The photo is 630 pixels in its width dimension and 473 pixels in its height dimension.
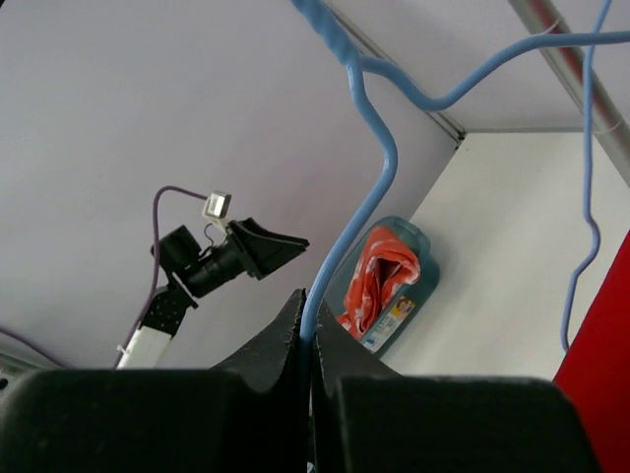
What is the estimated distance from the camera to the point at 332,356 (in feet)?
0.27

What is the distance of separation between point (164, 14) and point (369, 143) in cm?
52.2

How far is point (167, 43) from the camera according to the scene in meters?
0.78

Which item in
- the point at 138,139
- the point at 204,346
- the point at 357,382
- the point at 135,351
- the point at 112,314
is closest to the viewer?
the point at 357,382

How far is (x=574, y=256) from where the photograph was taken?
56.1 cm

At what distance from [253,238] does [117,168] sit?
41.4cm

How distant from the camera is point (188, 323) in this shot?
0.94 metres

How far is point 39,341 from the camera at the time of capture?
841 millimetres

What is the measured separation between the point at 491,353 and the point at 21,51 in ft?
3.21

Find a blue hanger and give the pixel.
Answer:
(390, 164)

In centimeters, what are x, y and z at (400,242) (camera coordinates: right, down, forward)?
(16.1, 0.6, 72.8)

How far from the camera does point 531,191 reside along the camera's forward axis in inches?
27.26

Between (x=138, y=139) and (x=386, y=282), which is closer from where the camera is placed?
(x=386, y=282)

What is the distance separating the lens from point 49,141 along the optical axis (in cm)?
75.7

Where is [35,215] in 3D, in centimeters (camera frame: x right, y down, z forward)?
(-57.2, -5.0, 78.1)

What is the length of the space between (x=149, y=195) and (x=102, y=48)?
297 millimetres

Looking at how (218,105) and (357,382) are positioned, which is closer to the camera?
(357,382)

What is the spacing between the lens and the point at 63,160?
77.2cm
